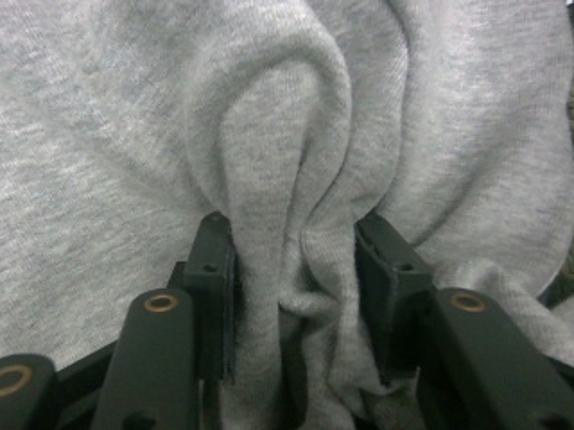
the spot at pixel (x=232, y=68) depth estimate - 0.08 metres
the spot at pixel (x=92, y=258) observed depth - 0.10 metres
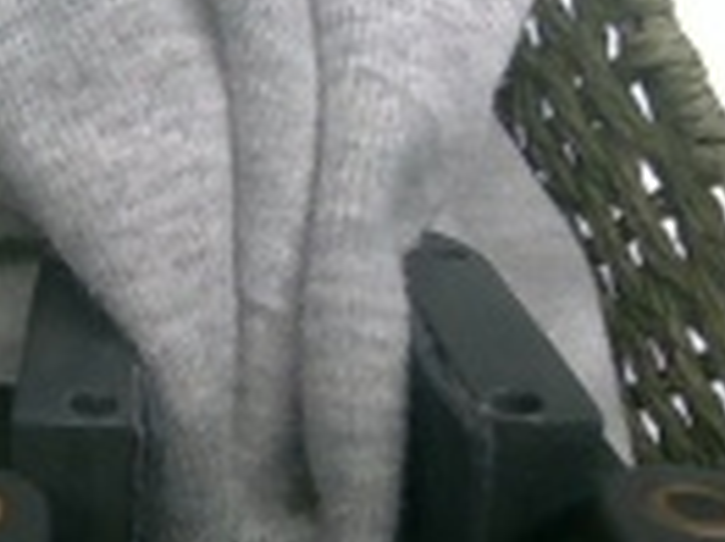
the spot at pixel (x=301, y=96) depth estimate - 0.09 metres
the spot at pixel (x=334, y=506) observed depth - 0.09 metres
